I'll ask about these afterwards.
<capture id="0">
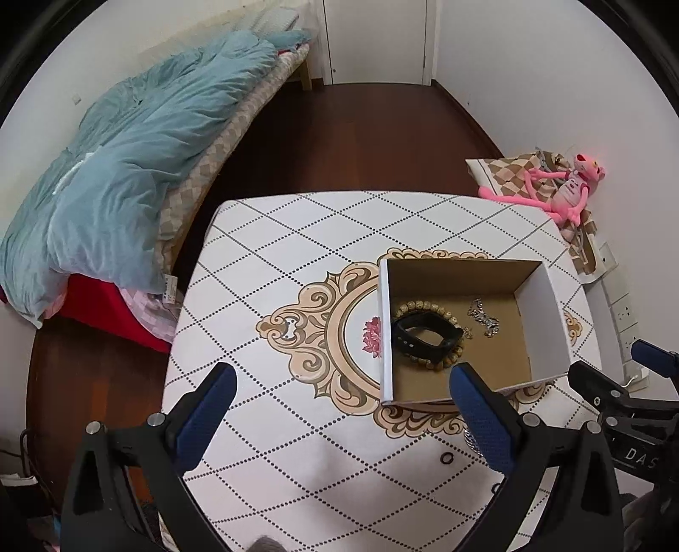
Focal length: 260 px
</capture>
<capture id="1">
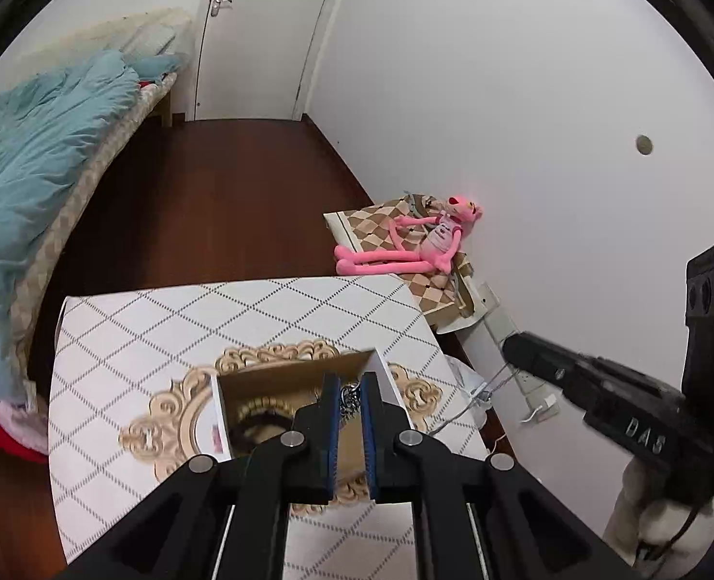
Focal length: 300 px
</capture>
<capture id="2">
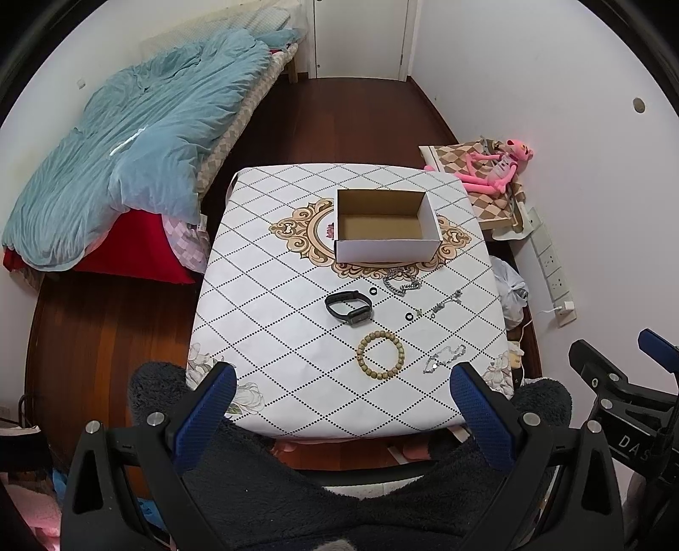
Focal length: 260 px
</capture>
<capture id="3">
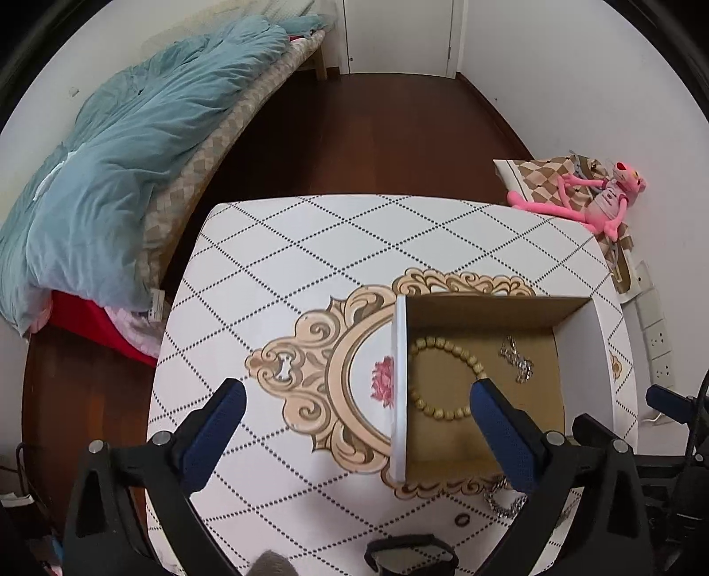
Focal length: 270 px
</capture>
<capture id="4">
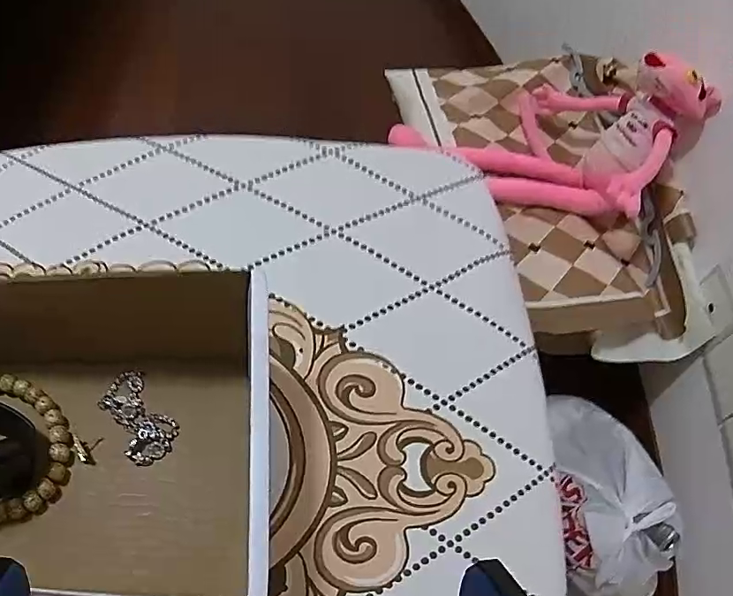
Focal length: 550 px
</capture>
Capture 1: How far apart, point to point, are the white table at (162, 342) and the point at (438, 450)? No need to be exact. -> 14 inches
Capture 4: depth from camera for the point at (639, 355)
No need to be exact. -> 25 inches
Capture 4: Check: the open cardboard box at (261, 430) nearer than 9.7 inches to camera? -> yes
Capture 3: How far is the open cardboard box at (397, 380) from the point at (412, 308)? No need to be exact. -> 2 inches
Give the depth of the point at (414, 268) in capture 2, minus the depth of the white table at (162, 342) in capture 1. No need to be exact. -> 6 inches
